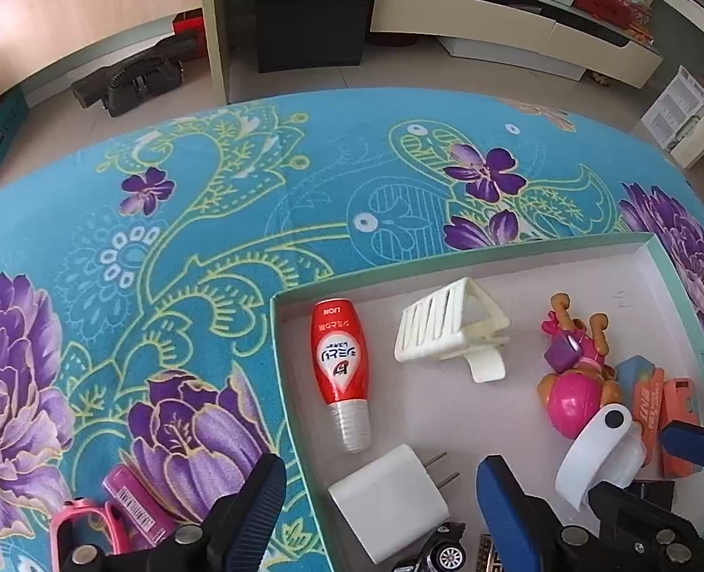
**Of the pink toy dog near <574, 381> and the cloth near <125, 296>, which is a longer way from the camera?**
The cloth is further.

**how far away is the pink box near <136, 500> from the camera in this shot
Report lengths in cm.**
14.7 cm, roughly.

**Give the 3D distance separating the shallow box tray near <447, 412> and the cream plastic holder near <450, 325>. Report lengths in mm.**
approx 53 mm

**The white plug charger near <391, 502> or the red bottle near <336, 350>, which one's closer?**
the white plug charger

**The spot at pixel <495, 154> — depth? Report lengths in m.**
Roughly 0.278 m.

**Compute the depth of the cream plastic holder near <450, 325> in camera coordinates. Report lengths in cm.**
16.4 cm or so.

